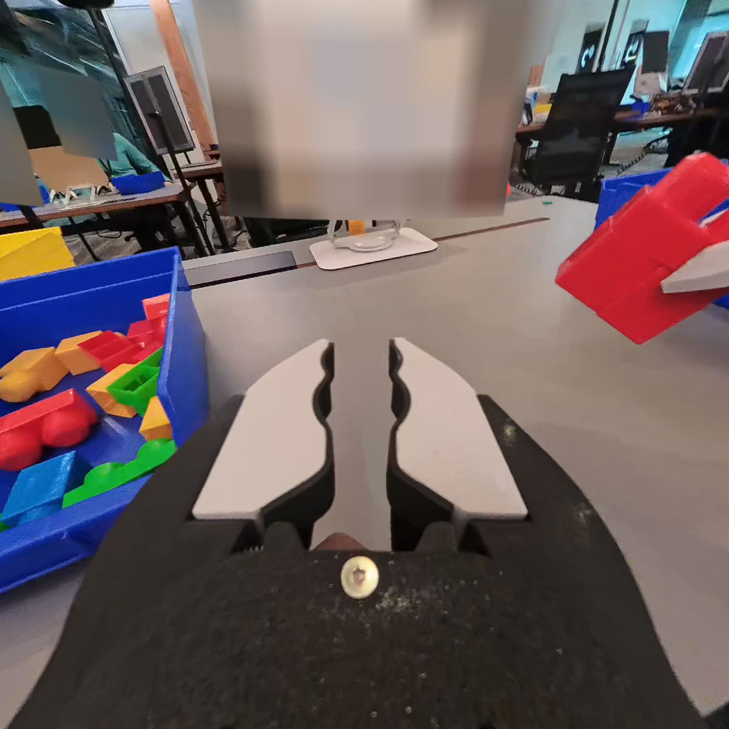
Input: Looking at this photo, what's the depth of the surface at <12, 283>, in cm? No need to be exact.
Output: 31
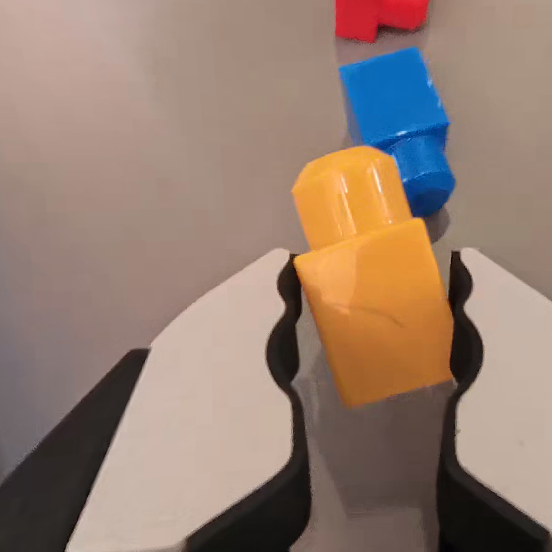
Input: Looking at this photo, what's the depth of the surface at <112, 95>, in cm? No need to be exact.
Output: 26
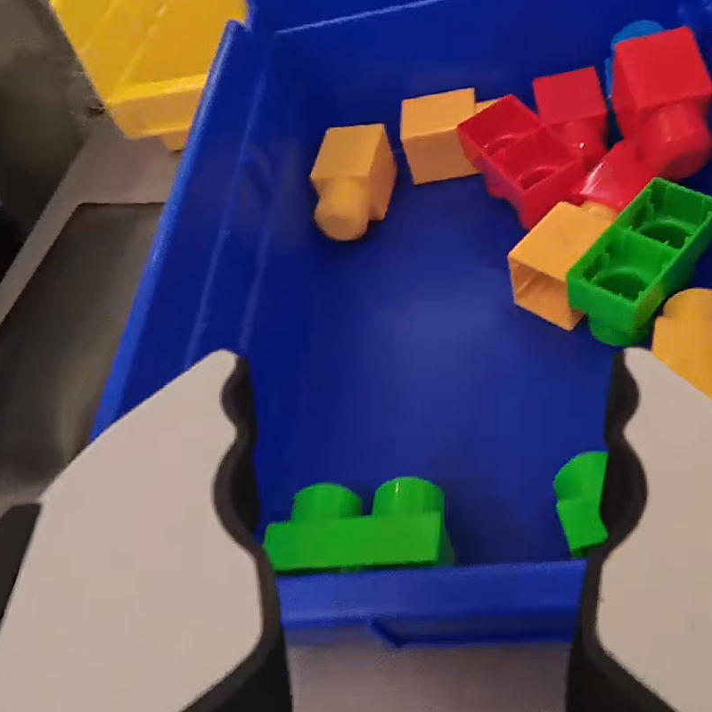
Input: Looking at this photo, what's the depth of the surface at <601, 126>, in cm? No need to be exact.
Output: 34
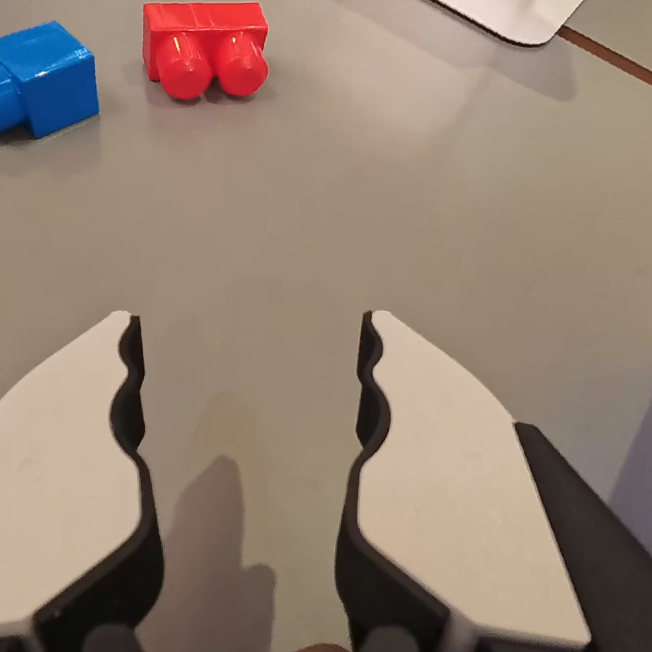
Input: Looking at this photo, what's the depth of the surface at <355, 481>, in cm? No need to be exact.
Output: 8
